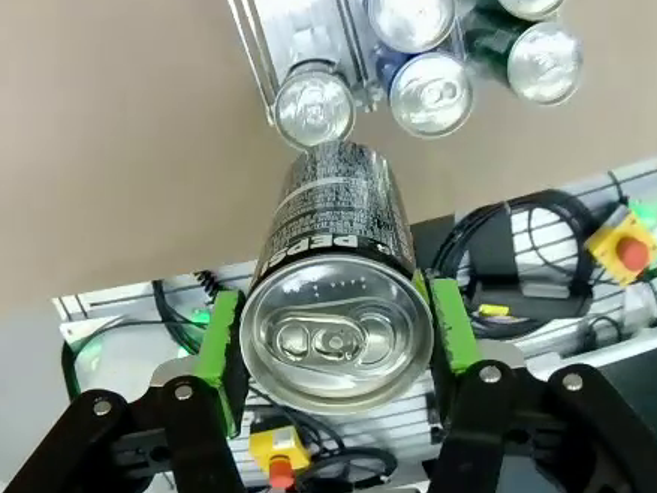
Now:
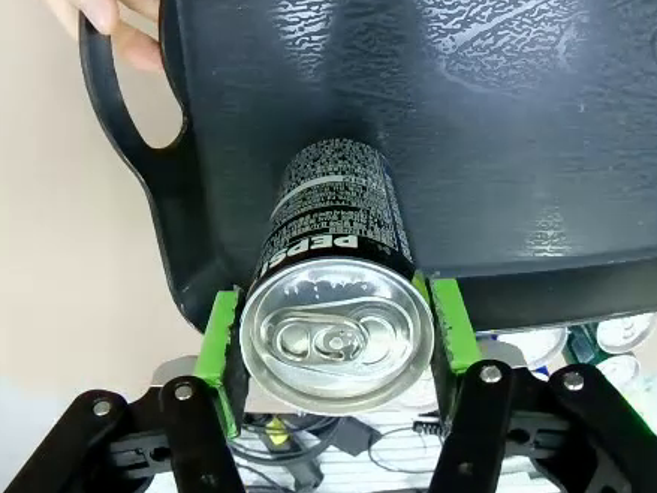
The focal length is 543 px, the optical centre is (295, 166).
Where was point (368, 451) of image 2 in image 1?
hidden
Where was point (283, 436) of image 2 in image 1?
hidden
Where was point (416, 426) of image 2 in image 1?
hidden
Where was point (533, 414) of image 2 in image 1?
on the gripper
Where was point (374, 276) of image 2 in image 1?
moved
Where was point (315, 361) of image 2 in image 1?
moved
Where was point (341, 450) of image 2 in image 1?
hidden
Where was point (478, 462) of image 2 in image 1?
on the gripper
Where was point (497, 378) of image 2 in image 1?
on the gripper
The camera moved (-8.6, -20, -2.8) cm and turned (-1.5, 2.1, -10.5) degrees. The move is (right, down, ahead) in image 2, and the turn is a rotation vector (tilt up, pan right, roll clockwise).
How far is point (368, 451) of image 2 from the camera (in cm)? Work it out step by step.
In image 1: hidden, so can't triangulate
Depth by eye: about 75.8 cm
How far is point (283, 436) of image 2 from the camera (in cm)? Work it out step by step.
In image 1: hidden, so can't triangulate
Depth by eye: about 73.0 cm
